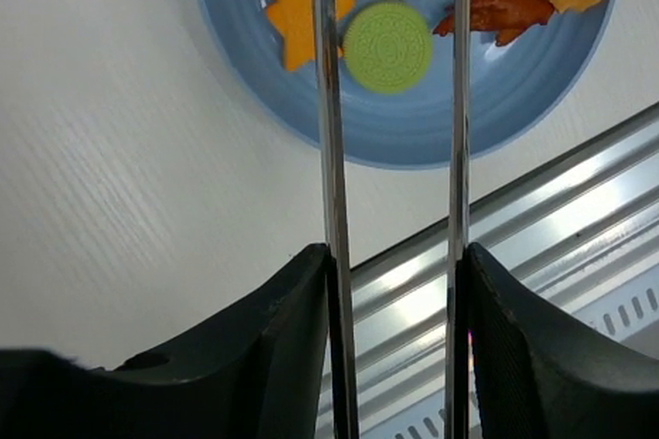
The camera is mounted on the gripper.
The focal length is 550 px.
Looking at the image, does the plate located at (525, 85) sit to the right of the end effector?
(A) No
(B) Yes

B

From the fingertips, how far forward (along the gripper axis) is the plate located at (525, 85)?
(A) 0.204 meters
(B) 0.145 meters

B

